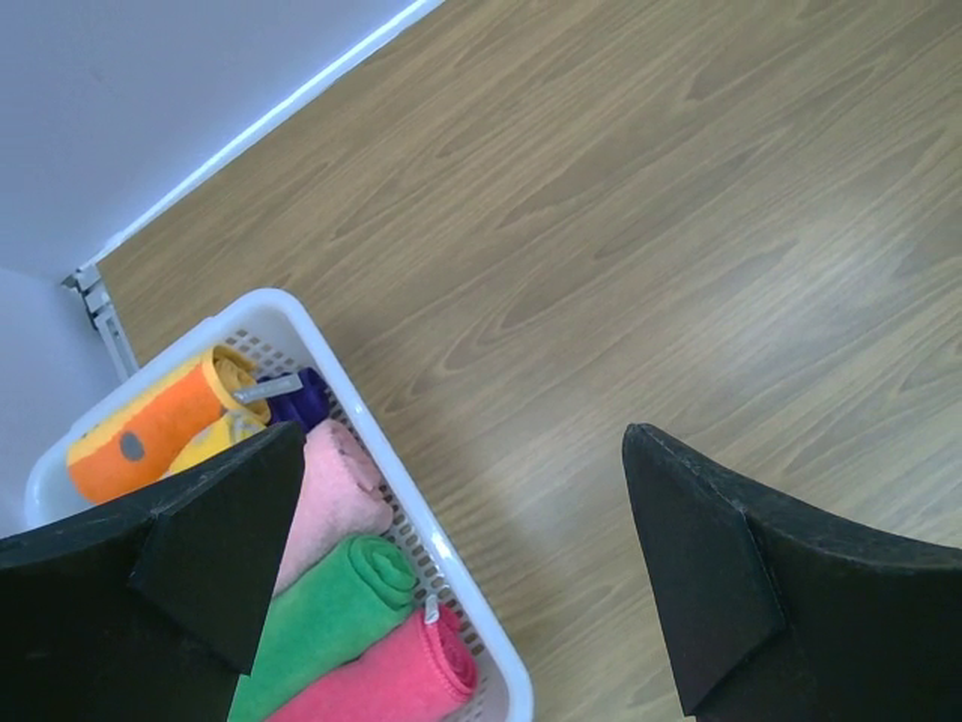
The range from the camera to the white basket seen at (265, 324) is 17.2 in.
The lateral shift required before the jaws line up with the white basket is 6.2 in to the left.
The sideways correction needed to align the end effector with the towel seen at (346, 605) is 3.5 in to the left.
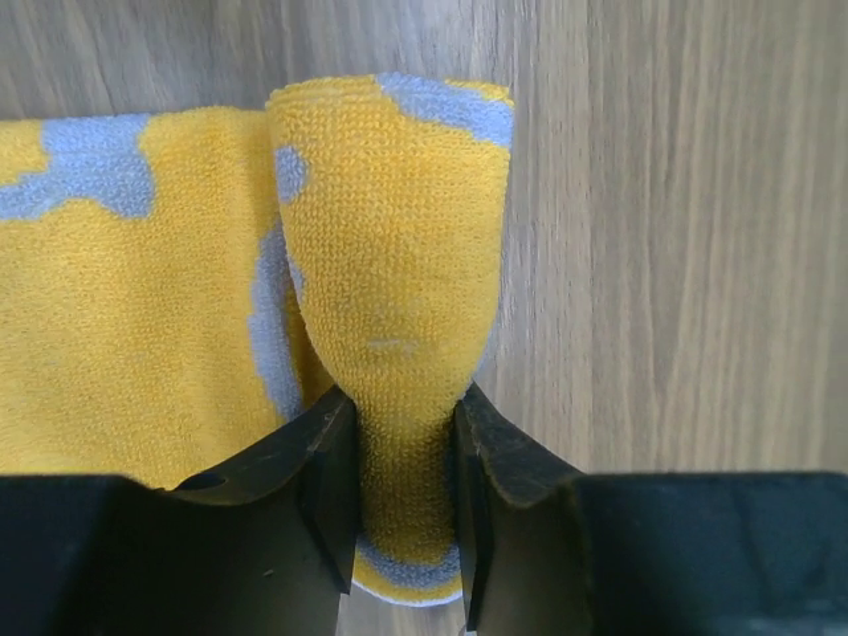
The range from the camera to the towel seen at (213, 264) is 5.1 in.
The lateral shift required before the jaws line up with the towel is 1.9 in to the left.
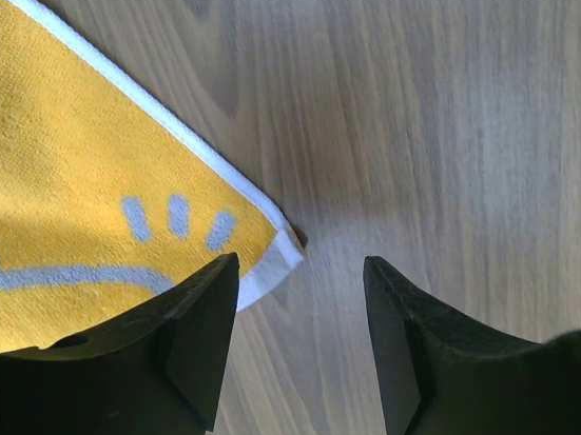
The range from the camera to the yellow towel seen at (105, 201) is 7.1 in.
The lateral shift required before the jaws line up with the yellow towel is 3.4 in to the left.
